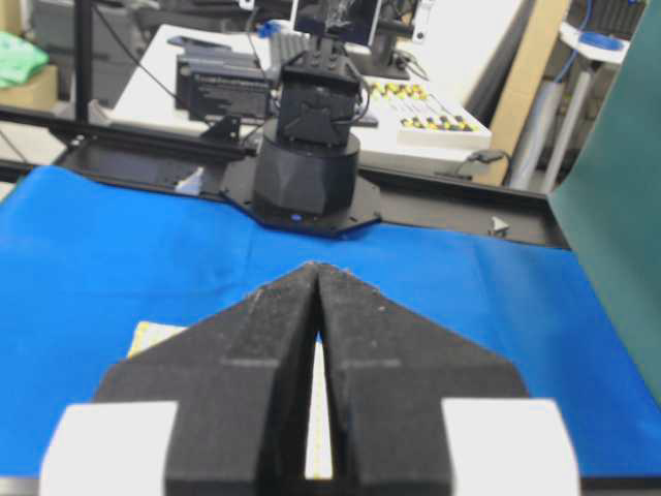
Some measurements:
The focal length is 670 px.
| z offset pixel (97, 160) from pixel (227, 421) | 81.0 cm |
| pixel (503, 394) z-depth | 8.0 cm |
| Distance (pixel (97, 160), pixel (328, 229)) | 35.0 cm |
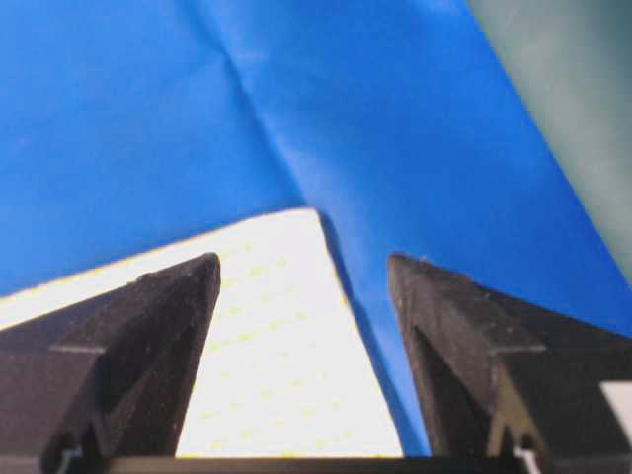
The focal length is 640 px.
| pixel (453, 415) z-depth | 11.9 cm |
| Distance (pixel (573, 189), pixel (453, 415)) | 22.5 cm |
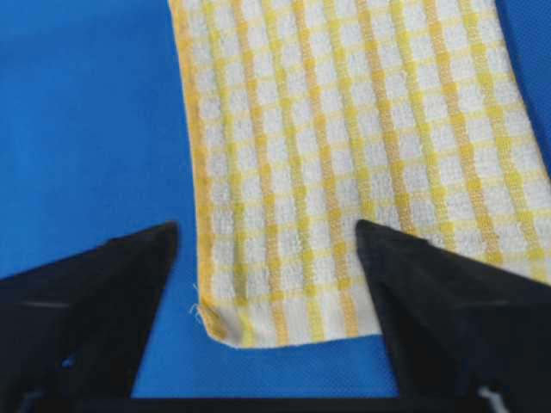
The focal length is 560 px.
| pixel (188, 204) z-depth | 24.0 cm |
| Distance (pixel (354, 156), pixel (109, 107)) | 11.8 cm |
